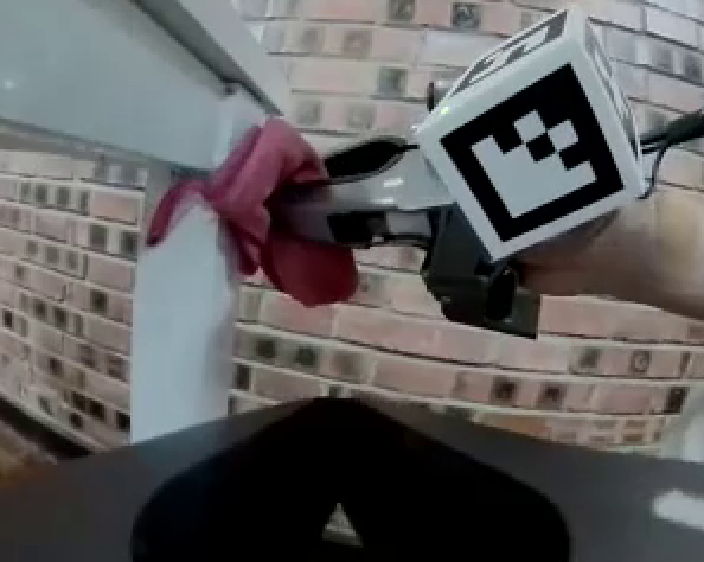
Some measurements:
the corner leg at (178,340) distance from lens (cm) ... 18.5
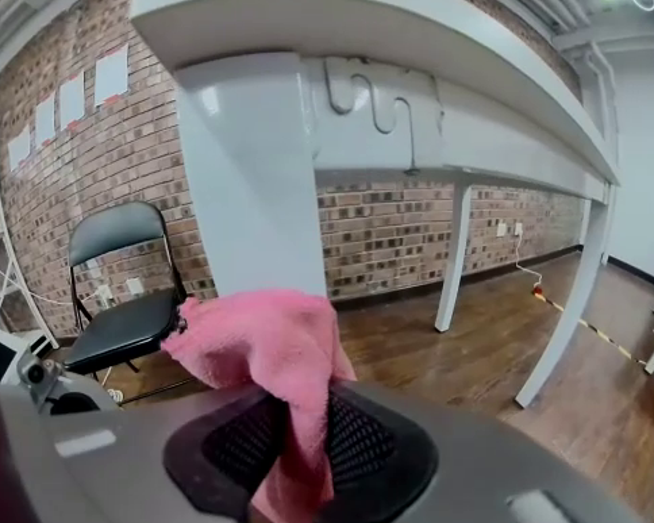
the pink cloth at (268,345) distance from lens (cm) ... 8.0
